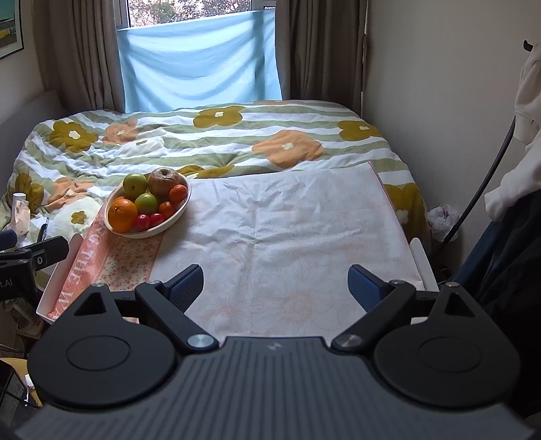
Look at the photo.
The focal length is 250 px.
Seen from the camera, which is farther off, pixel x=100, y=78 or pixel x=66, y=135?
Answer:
Of pixel x=100, y=78 and pixel x=66, y=135, the more remote from the camera is pixel x=100, y=78.
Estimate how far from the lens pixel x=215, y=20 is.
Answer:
From where the picture was taken, pixel x=215, y=20 is about 49.8 inches away.
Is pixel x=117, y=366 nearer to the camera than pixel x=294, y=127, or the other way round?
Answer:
In the depth comparison of pixel x=294, y=127 and pixel x=117, y=366, the closer one is pixel x=117, y=366.
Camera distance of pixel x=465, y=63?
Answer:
In this image, the depth of pixel x=465, y=63 is roughly 22.9 inches.
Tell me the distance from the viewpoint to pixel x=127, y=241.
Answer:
Seen from the camera, pixel x=127, y=241 lies at a depth of 17.0 inches.
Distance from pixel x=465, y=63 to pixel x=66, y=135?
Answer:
In the real scene, pixel x=66, y=135 and pixel x=465, y=63 are separated by 73.7 inches, point to point.
